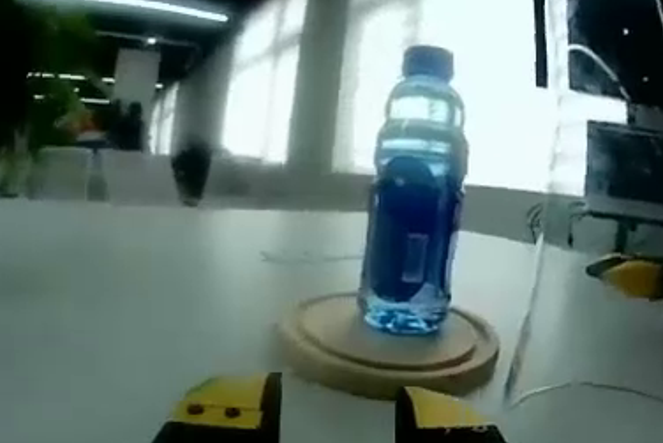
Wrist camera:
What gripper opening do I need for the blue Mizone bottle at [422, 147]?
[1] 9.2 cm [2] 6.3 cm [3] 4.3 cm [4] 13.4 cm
[2]
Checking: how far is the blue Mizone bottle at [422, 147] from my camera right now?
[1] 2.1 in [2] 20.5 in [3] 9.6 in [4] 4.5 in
[3]
